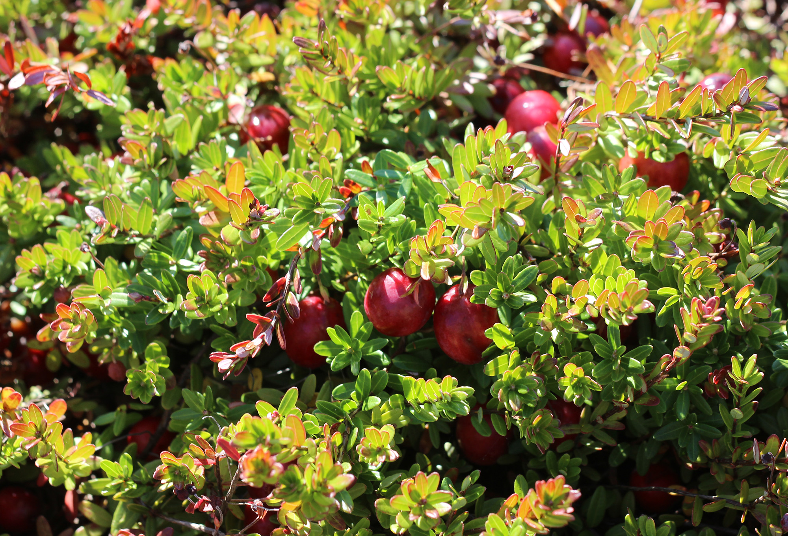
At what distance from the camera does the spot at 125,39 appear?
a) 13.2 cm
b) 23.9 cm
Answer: b)
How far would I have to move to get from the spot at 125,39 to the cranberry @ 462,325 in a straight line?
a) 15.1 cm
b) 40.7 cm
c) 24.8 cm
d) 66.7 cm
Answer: a)
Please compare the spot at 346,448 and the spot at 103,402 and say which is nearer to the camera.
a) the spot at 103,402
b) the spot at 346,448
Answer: b)
